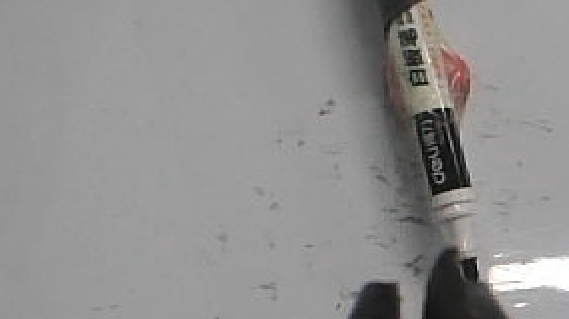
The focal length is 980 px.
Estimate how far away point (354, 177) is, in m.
0.35
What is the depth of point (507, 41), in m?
0.36
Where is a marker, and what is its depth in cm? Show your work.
Pixel: (431, 81)
Edges: (393, 96), (469, 75)
Span in pixels = sqrt((469 - 393)^2 + (96 - 75)^2) = 79 px
Physical span: about 2.9 cm
Depth = focal length * physical span / span in pixels = 980 * 2.9 / 79 = 36.0 cm
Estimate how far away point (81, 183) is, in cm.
34.7
